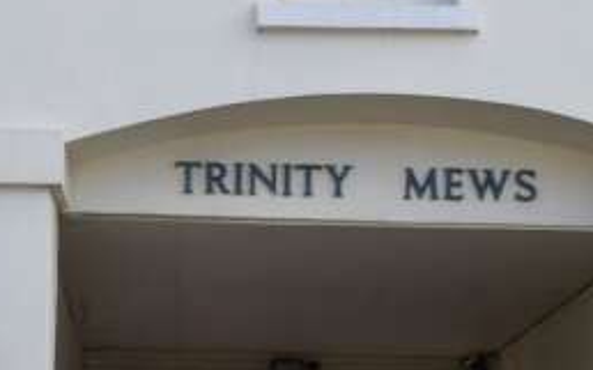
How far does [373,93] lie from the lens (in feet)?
31.2

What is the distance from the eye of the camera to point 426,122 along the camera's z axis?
989 cm

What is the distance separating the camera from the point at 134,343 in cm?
1559

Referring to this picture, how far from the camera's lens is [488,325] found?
14246mm

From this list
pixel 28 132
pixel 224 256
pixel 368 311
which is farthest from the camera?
pixel 368 311

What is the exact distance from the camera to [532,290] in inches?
489

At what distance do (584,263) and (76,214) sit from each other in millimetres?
2983

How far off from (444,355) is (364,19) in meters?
7.13

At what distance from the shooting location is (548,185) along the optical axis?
32.8ft

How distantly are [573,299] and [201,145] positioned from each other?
3.56 meters

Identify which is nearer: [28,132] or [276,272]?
[28,132]

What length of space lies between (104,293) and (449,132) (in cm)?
365

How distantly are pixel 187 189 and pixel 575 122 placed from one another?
1.90m

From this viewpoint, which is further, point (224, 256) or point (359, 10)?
point (224, 256)

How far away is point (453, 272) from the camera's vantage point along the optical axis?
11.8 metres

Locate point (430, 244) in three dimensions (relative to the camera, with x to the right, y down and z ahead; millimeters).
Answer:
(710, 315, 10749)

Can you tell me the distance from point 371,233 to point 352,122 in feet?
2.45

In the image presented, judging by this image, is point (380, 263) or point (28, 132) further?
point (380, 263)

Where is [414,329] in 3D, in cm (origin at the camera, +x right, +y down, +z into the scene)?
(85, 103, 1452)

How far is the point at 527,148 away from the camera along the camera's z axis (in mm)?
10021

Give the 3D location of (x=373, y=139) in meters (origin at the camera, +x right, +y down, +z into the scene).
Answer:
(0.38, -0.22, 9.95)

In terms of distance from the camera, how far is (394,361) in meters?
16.6

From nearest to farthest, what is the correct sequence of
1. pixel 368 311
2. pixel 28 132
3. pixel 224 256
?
1. pixel 28 132
2. pixel 224 256
3. pixel 368 311
